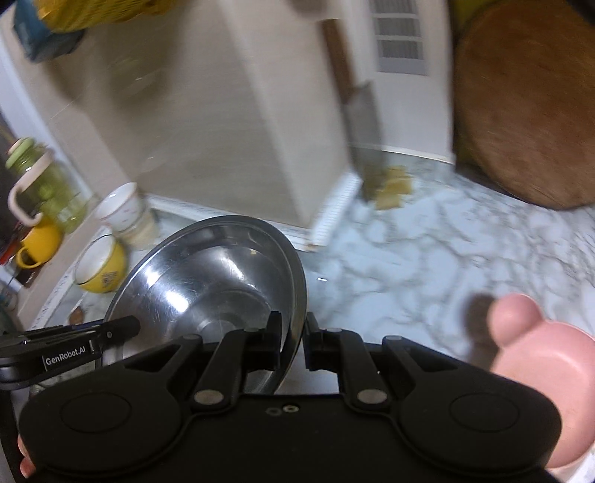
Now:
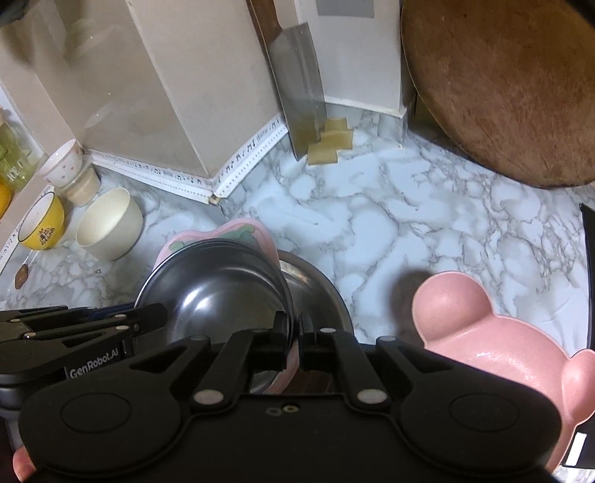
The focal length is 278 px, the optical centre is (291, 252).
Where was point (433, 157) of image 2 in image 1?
[477, 195]
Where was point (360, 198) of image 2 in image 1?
[427, 238]
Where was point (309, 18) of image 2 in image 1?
[372, 77]
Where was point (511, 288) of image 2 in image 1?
[551, 300]
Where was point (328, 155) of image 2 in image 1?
[392, 200]
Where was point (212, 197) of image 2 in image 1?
[310, 245]
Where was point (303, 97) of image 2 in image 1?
[370, 149]
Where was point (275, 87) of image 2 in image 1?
[348, 141]
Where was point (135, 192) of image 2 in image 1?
hidden
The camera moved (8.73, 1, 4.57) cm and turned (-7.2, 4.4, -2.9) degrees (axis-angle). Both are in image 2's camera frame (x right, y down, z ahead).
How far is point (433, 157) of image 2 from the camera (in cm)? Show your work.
Match in image 1: (477, 195)
Lens distortion: too large to triangulate
Depth ≈ 36.5 cm
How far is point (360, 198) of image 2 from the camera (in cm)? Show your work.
Match in image 1: (427, 238)
Lens distortion: too large to triangulate
Depth ≈ 34.2 cm
